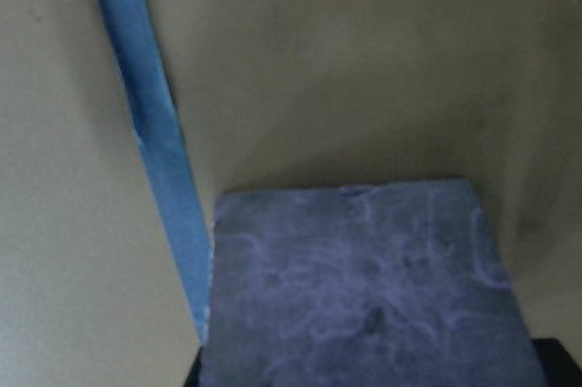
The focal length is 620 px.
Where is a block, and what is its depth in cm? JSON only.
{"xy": [370, 344], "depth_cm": 11.5}
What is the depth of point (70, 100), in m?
0.133
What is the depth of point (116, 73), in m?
0.130
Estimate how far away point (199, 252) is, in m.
0.163
